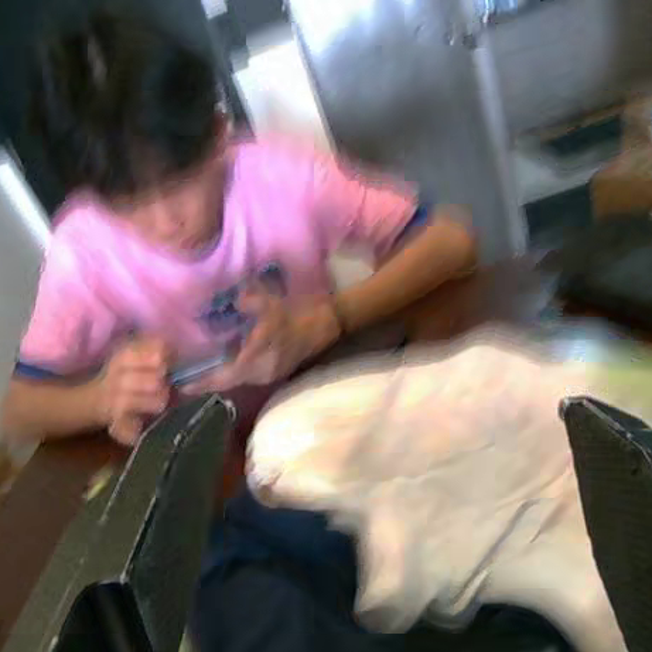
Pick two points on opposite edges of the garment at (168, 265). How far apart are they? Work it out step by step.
Actual span ≈ 50.4 cm
Opposite edges: (34, 308), (414, 189)
Apparent span = √((414 − 34)² + (308 − 189)²) = 398 px
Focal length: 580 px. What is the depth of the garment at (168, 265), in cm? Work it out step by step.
Distance from the camera = focal length × actual span ÷ apparent span = 580 × 50.4 ÷ 398 = 73.4 cm
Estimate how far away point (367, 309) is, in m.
0.669
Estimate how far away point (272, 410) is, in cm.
37.2
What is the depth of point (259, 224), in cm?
73.7
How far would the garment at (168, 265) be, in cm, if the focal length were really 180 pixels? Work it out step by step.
Distance from the camera = focal length × actual span ÷ apparent span = 180 × 50.4 ÷ 398 = 22.8 cm
